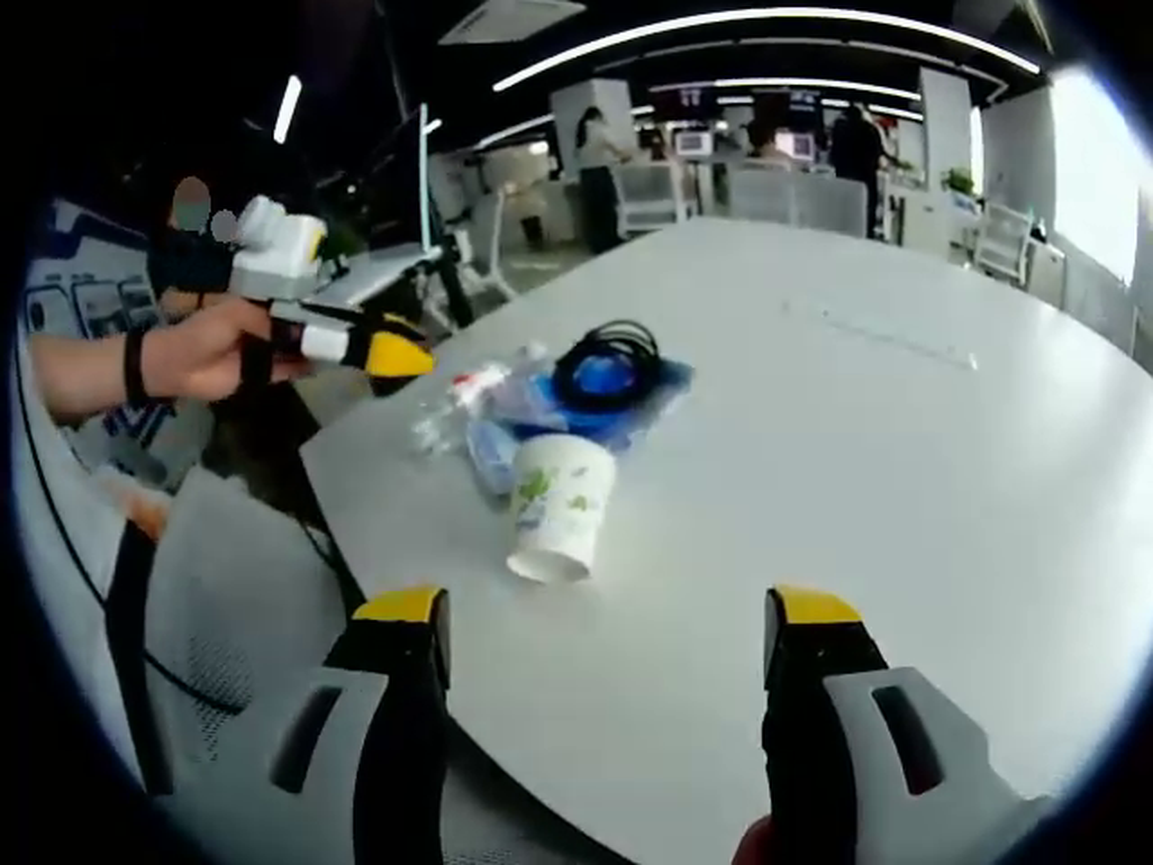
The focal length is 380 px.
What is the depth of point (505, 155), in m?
3.69
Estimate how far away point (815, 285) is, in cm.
52.8
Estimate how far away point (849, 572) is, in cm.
19.4
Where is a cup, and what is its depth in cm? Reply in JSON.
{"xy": [566, 473], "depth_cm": 23.6}
